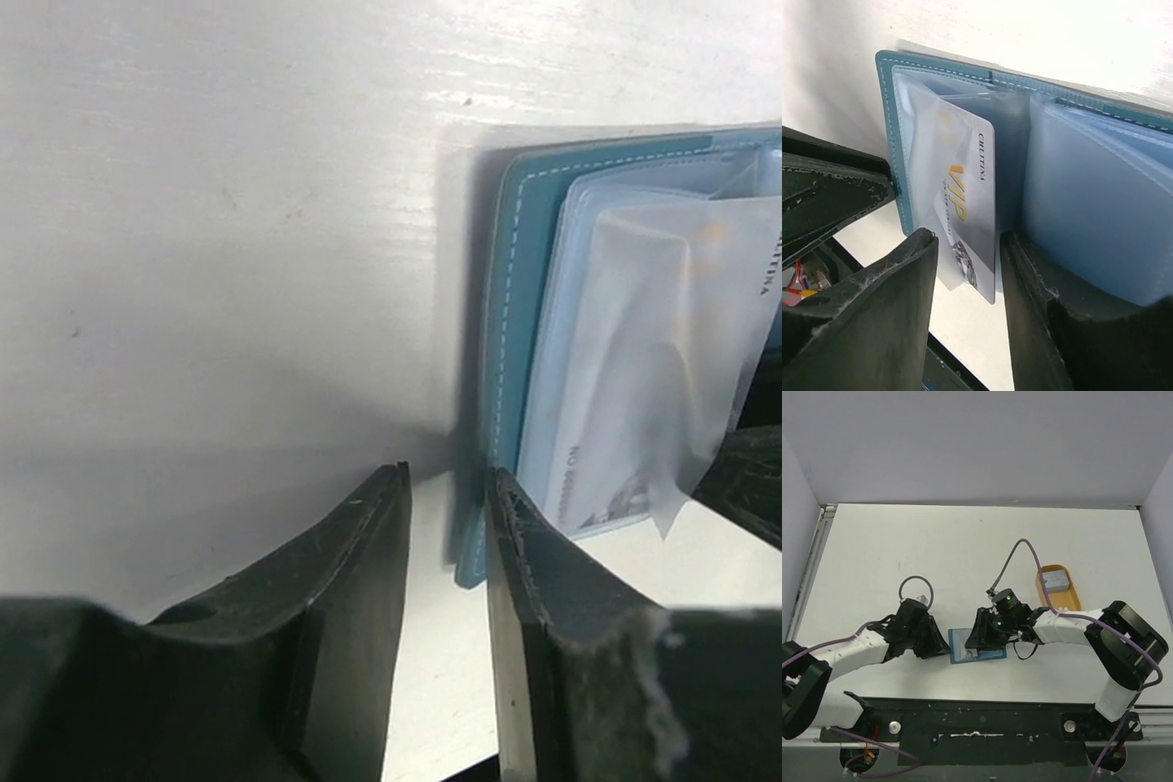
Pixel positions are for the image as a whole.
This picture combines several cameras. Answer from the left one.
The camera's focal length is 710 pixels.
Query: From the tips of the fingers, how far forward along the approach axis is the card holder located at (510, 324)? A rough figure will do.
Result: 0.02 meters ahead.
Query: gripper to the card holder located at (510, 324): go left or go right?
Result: Looks like right.
